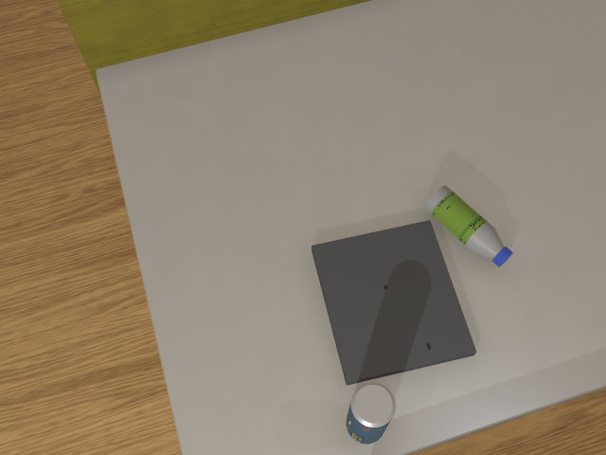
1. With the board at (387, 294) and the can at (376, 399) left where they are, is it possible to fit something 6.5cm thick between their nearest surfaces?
No
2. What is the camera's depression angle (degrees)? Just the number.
64
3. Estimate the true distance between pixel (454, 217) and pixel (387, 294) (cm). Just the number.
15.3
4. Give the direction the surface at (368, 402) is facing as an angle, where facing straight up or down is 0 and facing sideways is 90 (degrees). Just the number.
0
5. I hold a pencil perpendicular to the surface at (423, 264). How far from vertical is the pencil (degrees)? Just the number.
0
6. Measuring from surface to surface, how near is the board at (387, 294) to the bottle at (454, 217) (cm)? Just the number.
0.8
